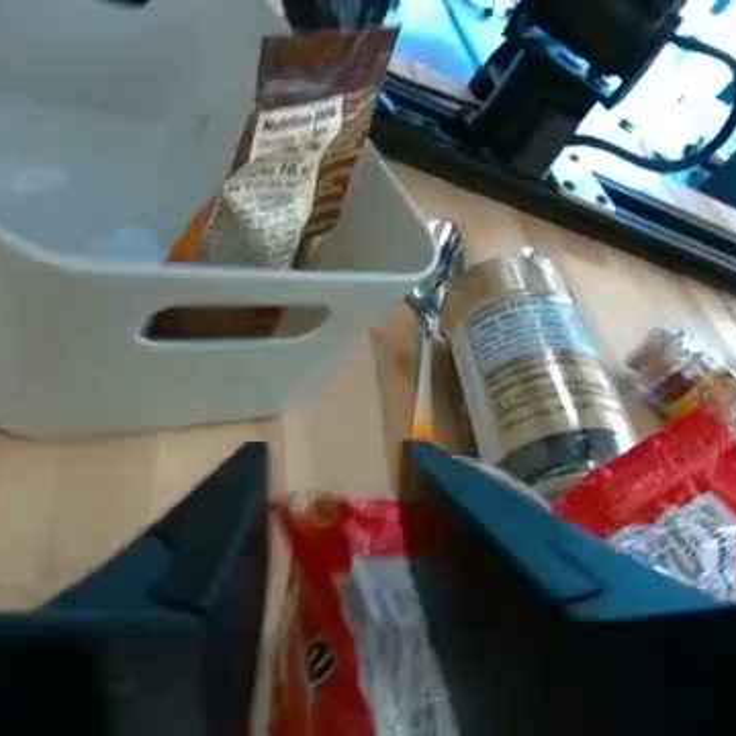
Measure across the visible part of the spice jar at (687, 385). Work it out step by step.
Real span: about 4.1 cm
Opposite edges: (661, 414), (717, 354)
Apparent span = sqrt((717 - 661)^2 + (414 - 354)^2) = 82 px
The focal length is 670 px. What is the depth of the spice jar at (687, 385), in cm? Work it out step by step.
Depth = focal length * real span / apparent span = 670 * 4.1 / 82 = 33.5 cm
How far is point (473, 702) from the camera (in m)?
0.085
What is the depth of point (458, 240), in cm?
34.5
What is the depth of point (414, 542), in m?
0.106
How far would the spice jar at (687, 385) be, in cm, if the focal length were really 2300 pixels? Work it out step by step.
Depth = focal length * real span / apparent span = 2300 * 4.1 / 82 = 115.0 cm
